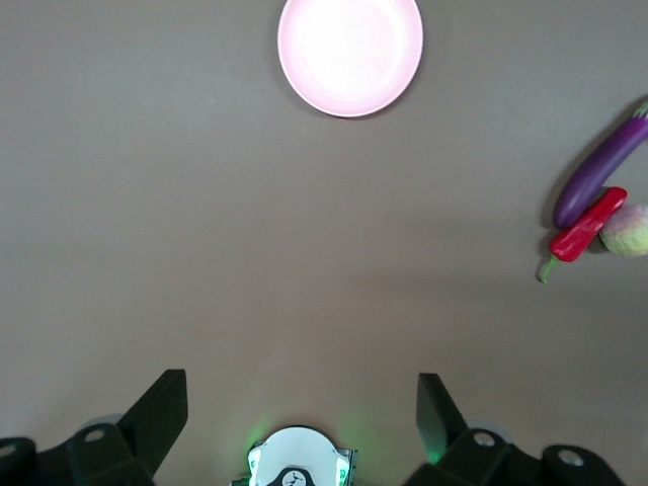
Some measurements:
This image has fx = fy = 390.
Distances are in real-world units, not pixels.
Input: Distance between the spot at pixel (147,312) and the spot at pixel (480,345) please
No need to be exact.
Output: Around 57 cm
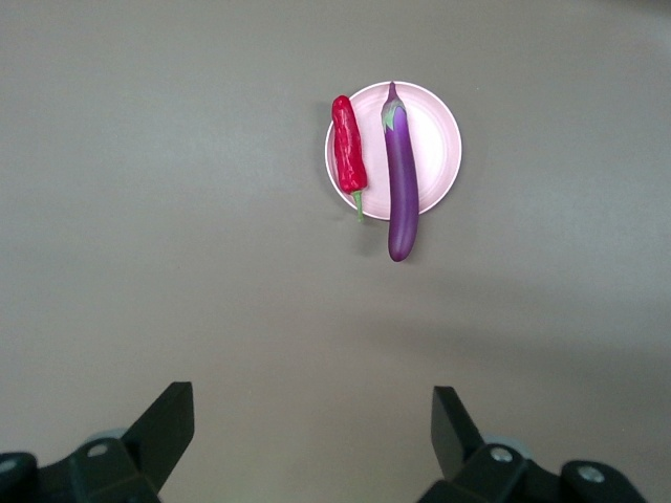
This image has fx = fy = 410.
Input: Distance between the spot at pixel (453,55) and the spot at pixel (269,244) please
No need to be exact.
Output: Around 40 cm
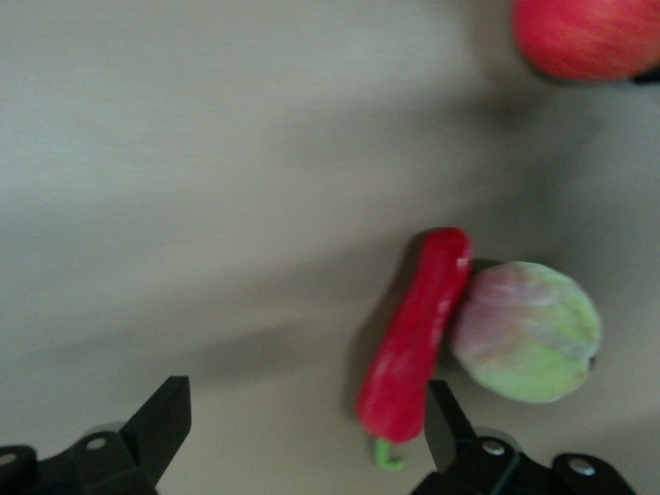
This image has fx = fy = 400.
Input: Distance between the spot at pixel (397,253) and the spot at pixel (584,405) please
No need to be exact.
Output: Around 20 cm
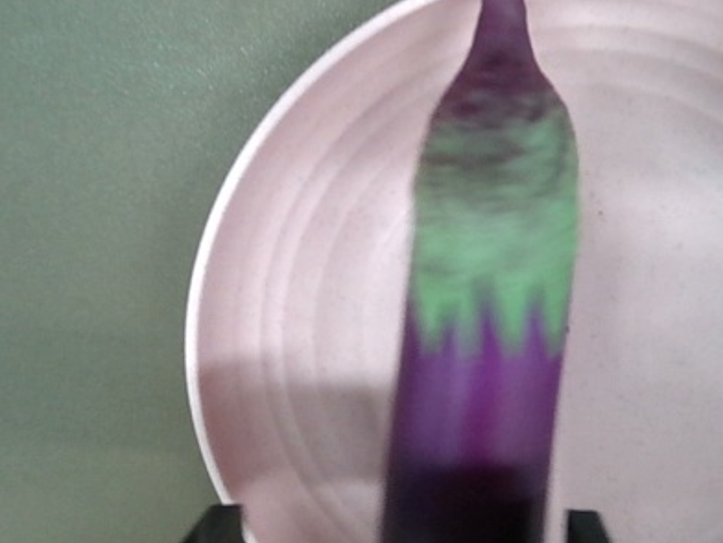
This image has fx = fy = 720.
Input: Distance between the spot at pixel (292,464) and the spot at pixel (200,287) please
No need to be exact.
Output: Around 6 cm
